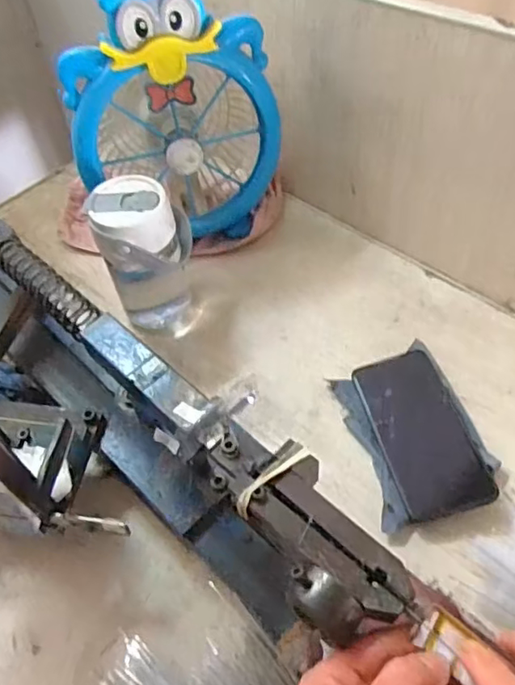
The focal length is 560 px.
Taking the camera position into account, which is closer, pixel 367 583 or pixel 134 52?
pixel 367 583

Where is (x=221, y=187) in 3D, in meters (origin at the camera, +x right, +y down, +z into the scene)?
(-0.047, -0.202, 0.732)

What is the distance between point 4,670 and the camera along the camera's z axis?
44.0cm

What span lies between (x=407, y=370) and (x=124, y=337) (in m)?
0.283

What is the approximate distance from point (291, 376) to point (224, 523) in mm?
180

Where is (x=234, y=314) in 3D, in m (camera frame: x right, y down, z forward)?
(-0.026, -0.032, 0.643)

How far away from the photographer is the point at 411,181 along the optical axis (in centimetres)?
61.8

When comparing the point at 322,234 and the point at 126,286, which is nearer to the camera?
the point at 126,286

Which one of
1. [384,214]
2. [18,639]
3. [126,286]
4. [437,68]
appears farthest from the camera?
[384,214]

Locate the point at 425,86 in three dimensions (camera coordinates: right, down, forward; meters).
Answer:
(0.157, -0.241, 0.534)

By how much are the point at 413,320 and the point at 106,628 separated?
0.424 meters

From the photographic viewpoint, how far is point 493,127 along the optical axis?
0.515m

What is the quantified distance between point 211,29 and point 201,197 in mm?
236

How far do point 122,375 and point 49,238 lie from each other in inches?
16.44

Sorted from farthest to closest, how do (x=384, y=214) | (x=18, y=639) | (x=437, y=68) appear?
(x=384, y=214)
(x=437, y=68)
(x=18, y=639)

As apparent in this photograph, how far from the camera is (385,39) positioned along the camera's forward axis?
53.2 cm

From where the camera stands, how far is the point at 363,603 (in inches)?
11.99

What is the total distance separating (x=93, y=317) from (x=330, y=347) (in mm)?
258

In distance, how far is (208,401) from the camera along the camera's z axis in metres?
0.388

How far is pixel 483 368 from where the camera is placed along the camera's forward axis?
1.900ft

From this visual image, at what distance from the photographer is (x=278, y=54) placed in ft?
2.085

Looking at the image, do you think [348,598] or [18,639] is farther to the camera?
[18,639]

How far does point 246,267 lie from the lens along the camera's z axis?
0.681 metres
